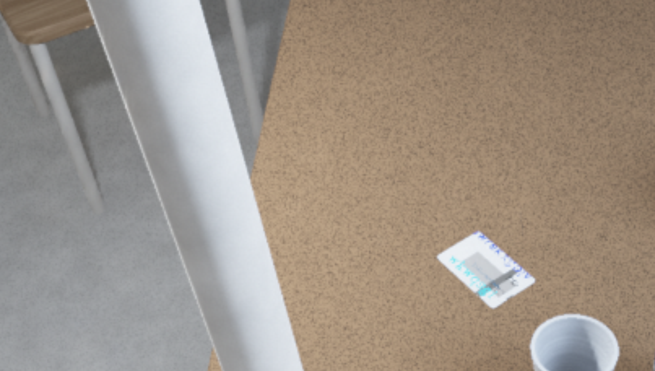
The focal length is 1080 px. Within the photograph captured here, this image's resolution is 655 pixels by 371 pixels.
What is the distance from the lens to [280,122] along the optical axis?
122.8cm

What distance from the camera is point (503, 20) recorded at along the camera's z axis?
1326mm

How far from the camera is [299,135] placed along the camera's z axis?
1.209 m

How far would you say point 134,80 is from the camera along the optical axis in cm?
46.3

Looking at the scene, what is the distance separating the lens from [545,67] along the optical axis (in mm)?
1251

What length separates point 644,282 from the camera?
3.286 feet

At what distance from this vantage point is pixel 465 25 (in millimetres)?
1326

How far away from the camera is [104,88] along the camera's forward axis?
262.2cm
